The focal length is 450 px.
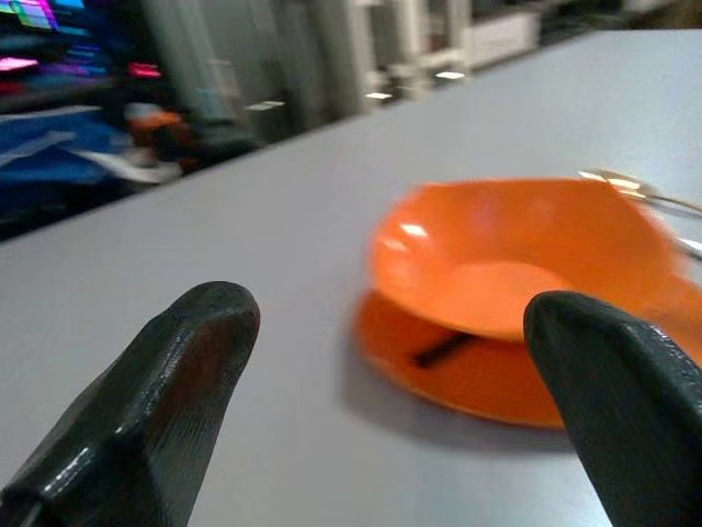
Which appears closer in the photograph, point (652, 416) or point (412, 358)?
point (652, 416)

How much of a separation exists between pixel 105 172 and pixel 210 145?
0.187 meters

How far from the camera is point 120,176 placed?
0.789 metres

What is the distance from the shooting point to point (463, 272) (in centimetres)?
35.1

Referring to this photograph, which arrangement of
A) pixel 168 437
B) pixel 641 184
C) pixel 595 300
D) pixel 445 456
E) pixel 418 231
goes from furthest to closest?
pixel 641 184
pixel 418 231
pixel 445 456
pixel 595 300
pixel 168 437

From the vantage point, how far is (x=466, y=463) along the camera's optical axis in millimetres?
235

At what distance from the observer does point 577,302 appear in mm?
88

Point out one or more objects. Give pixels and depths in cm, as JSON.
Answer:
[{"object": "bowl", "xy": [516, 258], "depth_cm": 35.3}]

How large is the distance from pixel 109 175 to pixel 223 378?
82.9 centimetres

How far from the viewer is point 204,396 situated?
0.077m

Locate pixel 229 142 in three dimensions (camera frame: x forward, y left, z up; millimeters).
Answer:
(850, 246, 231)

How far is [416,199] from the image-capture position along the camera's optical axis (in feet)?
1.160

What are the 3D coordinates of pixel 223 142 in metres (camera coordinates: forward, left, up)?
(0.846, 0.258, 0.230)

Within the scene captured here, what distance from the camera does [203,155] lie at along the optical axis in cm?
85.2

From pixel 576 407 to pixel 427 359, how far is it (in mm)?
206

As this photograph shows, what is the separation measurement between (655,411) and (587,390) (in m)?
0.017

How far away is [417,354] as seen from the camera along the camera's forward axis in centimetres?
29.1
